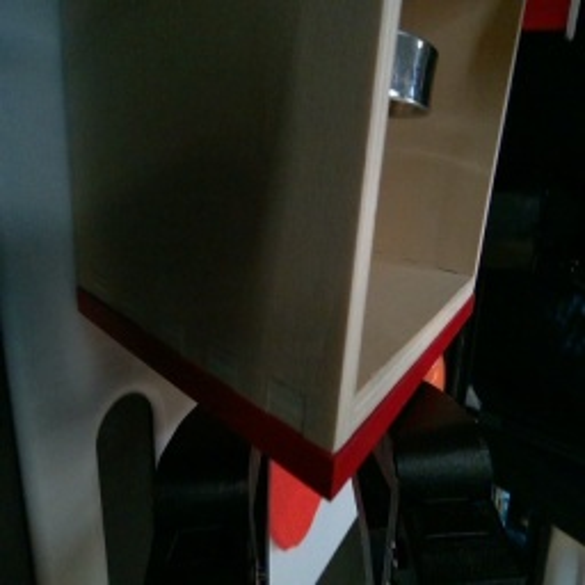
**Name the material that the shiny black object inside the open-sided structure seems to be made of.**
It's silver, not black, and looks like metal.

**Could you estimate how far the point seen at [229, 229] is from the camera? Use m.**
0.063

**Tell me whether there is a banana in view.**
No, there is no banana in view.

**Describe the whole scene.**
A pale wooden box-like structure with an open side and a red edge fills much of the dim view, with a shiny metal object visible inside it. Black gripper parts are below it, along with some orange-red patches. The surroundings are mostly dark, with a grey area on the left.

